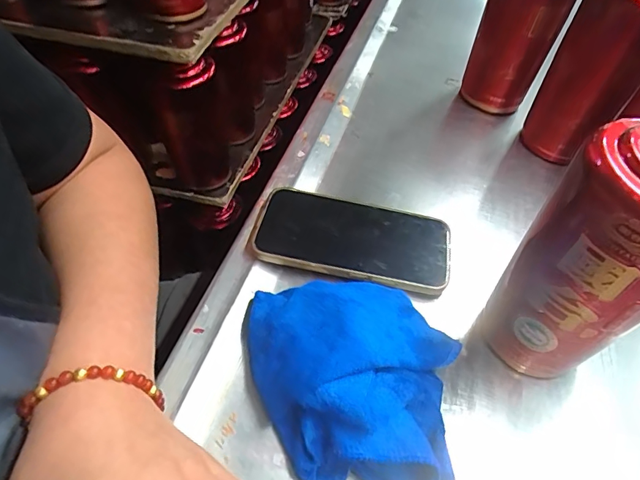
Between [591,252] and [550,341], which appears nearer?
[591,252]

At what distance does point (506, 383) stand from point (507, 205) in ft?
0.600

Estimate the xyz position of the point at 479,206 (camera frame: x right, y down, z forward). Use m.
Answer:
(0.154, -0.033, 0.414)

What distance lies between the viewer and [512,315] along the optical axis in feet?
0.917

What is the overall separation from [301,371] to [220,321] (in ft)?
0.267

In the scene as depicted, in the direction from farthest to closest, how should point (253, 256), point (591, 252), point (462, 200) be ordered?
point (462, 200) → point (253, 256) → point (591, 252)

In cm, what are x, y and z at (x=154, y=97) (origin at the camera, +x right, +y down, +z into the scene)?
(-19.2, -16.7, 53.4)

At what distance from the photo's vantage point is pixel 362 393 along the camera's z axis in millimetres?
254

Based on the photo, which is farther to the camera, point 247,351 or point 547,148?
point 547,148

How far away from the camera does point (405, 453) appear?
240 millimetres

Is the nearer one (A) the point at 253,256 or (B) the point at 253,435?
(B) the point at 253,435

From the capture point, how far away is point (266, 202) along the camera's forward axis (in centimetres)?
39.1

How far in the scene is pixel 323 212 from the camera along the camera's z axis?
0.380 m

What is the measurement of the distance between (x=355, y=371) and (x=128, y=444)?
0.122m

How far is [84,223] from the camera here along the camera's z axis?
28.9 cm

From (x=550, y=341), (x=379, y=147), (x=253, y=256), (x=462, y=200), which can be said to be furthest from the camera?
(x=379, y=147)

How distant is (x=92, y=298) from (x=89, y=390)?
0.059 metres

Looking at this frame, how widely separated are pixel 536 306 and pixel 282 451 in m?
0.178

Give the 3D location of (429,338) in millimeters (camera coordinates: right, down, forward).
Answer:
(74, 67, 294)

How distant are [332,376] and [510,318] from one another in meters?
0.123

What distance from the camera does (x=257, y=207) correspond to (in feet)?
1.289

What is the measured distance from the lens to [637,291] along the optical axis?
0.204m

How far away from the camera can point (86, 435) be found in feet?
0.616
